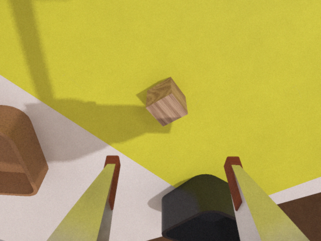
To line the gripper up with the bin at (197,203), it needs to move 38 millimeters to the right.
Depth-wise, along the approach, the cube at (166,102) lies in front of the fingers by 54 millimeters.
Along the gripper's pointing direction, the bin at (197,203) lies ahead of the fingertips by 40 millimeters.
